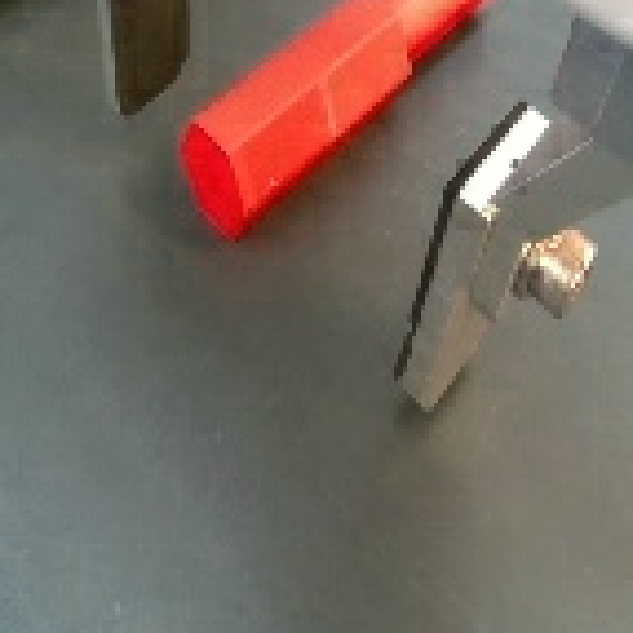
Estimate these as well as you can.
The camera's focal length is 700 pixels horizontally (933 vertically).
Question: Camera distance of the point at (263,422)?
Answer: 0.134 metres

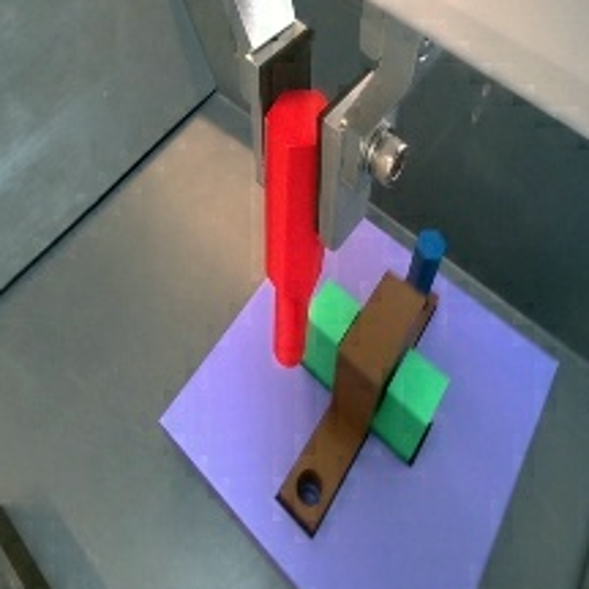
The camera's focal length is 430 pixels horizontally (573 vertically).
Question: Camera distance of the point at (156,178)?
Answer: 0.508 metres

